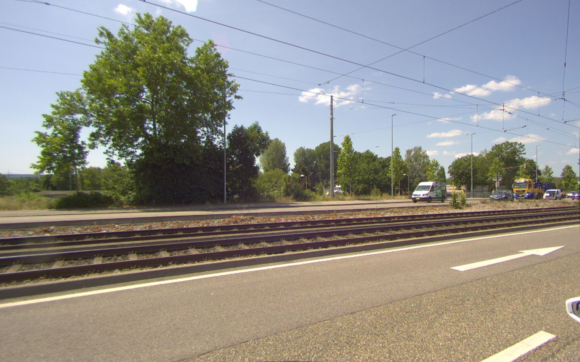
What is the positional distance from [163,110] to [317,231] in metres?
20.5

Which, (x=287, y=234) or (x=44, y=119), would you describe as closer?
(x=287, y=234)

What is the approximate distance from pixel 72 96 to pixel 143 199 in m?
8.51

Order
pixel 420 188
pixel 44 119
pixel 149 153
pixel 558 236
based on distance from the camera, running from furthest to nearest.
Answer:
pixel 420 188, pixel 149 153, pixel 44 119, pixel 558 236

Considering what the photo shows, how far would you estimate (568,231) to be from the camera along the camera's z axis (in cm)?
994

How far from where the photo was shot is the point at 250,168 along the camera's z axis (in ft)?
96.2

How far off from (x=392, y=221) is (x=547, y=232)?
4940 millimetres

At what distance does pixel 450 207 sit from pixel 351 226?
45.9ft

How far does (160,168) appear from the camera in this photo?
947 inches

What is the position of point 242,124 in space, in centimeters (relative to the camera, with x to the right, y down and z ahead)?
(-488, -560, 2932)

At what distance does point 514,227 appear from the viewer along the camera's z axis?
10.5 metres

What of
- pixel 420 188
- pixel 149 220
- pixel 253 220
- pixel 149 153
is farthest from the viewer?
pixel 420 188

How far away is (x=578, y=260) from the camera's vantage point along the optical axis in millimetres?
6033

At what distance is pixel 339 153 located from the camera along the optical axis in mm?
38685

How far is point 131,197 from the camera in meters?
23.0

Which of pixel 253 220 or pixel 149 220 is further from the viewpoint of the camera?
pixel 253 220

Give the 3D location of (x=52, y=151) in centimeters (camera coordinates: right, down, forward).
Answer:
(-1647, -208, 2045)

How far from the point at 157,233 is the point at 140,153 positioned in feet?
63.3

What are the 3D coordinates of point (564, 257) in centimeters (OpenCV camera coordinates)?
(572, 150, 626)

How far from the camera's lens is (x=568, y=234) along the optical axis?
939 cm

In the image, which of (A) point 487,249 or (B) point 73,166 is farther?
(B) point 73,166

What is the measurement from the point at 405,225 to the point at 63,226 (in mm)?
12219

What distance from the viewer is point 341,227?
33.9 feet
